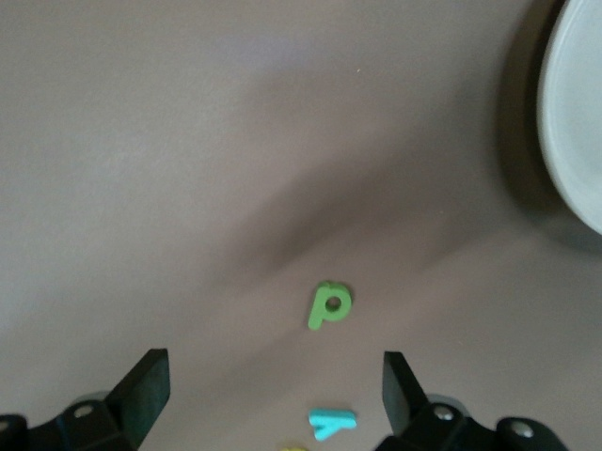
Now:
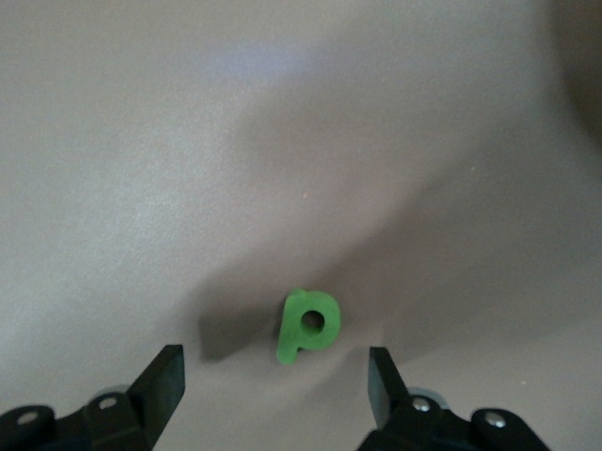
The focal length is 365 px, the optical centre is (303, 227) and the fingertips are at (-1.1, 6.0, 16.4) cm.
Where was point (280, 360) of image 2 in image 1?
[310, 327]
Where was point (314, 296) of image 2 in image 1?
[334, 287]
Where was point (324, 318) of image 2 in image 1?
[341, 301]
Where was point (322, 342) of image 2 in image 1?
[339, 315]
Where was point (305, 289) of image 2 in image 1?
[327, 282]
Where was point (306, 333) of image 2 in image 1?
[329, 310]
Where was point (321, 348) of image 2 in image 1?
[339, 319]
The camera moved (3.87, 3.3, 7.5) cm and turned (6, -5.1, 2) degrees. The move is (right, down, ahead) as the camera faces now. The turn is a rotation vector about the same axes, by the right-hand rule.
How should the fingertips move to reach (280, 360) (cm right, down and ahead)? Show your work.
Same point in image 1: (310, 327)
Lens distortion: small
Without the rotation = (310, 327) rotated by (-6, 5.1, -2) degrees = (348, 369)
Shift in x = 348 - 280 = 68 px
Pixels from centre = 348 - 303 = 45 px
Depth = (focal length * move right - pixels from centre * move ahead) / shift = (365 * 3.87 - 45 * 7.5) / 68 = (1412.55 - 337.5) / 68 = 1075.05 / 68 = 15.8 cm
Right of the camera = (x - centre x) * depth / focal length = (280 - 303) * 15.8 / 365 = -1.0 cm
Down from the camera = (y - centre y) * depth / focal length = (360 - 227) * 15.8 / 365 = 5.8 cm
Offset = (right, down, depth) - fingertips = (-1.0, 5.8, 15.8) - (-1.1, 6.0, 16.4) = (0.1, -0.2, -0.6) cm
Is that point where the fingertips would close? yes
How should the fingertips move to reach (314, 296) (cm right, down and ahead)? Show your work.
Same point in image 1: (334, 287)
Lens distortion: small
Without the rotation = (334, 287) rotated by (-6, 5.1, -2) degrees = (371, 326)
Shift in x = 371 - 314 = 57 px
Pixels from centre = 371 - 303 = 68 px
Depth = (focal length * move right - pixels from centre * move ahead) / shift = (365 * 3.87 - 68 * 7.5) / 57 = (1412.55 - 510) / 57 = 902.55 / 57 = 15.8 cm
Right of the camera = (x - centre x) * depth / focal length = (314 - 303) * 15.8 / 365 = 0.5 cm
Down from the camera = (y - centre y) * depth / focal length = (296 - 227) * 15.8 / 365 = 3.0 cm
Offset = (right, down, depth) - fingertips = (0.5, 3.0, 15.8) - (-1.1, 6.0, 16.4) = (1.6, -3.0, -0.6) cm
Is that point where the fingertips would close? no
